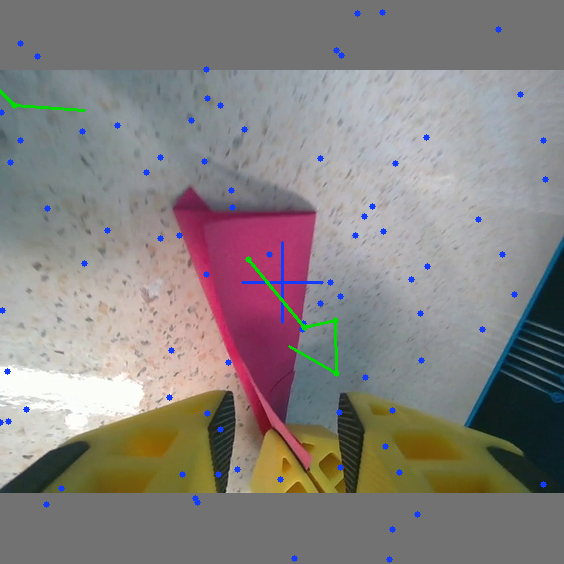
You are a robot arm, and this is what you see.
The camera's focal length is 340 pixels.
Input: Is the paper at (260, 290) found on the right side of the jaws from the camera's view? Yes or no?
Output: No.
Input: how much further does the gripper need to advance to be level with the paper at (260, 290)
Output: That'd be 0.083m.
